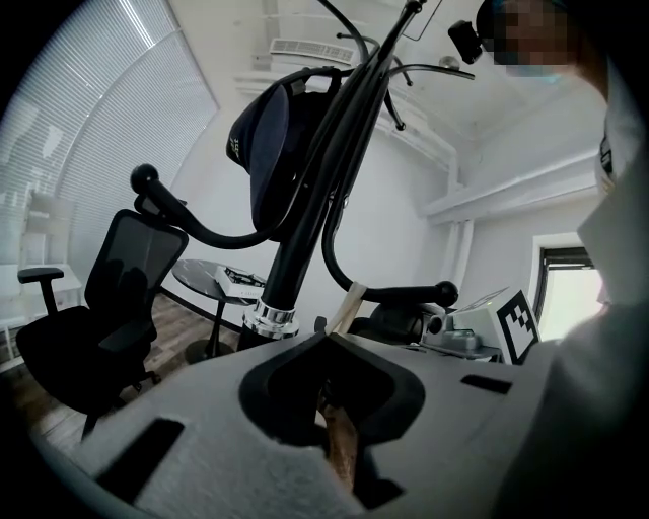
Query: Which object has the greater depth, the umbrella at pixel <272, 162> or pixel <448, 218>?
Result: Pixel <448, 218>.
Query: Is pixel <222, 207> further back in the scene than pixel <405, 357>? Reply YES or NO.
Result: YES.
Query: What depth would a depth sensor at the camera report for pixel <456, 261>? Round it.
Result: 1.3m.
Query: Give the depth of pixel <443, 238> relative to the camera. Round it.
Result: 1.7m.
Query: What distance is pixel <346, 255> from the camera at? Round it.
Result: 1.6m.
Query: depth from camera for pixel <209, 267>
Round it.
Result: 1.0m.
